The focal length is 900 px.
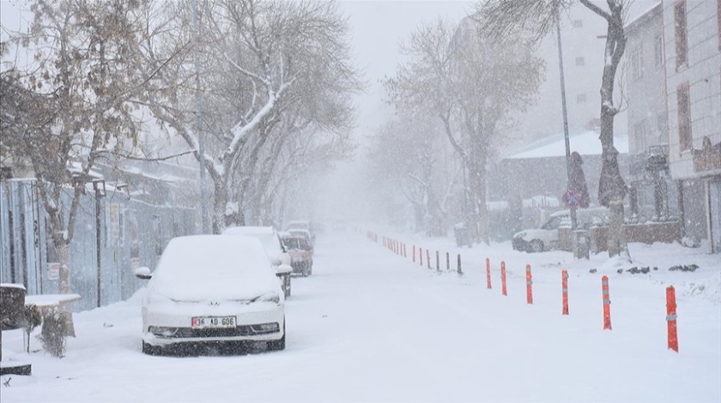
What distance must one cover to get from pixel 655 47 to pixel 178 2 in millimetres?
22669

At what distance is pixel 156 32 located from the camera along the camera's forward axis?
14.3 m

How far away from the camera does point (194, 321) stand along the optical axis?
35.2ft

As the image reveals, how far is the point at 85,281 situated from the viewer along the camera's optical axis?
59.7 ft

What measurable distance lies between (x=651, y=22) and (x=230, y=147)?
2086cm

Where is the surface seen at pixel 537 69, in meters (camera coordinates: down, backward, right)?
(-6.69, -45.81, 9.00)

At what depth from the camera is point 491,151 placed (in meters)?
68.4

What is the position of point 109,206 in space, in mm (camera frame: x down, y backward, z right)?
(104, -19906, -5537)

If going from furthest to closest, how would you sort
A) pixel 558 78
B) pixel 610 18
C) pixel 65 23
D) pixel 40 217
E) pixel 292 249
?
pixel 558 78
pixel 292 249
pixel 610 18
pixel 40 217
pixel 65 23

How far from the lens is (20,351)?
1136cm

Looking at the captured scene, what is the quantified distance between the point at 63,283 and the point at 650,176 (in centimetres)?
3021

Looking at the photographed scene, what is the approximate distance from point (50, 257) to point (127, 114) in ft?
21.2

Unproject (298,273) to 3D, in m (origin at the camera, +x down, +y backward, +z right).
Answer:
(2.53, -31.83, -2.19)

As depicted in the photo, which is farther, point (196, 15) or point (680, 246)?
point (680, 246)

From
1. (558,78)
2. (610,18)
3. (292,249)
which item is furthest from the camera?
(558,78)

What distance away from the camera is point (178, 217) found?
3225 centimetres

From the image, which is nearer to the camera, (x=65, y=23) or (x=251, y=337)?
(x=251, y=337)

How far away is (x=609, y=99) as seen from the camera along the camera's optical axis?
26.9 m

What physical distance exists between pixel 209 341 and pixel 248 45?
65.4 feet

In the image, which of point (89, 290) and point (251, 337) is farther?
point (89, 290)

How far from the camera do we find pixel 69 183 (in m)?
13.7

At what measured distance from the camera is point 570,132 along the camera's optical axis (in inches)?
2670

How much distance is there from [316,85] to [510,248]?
17.8 meters
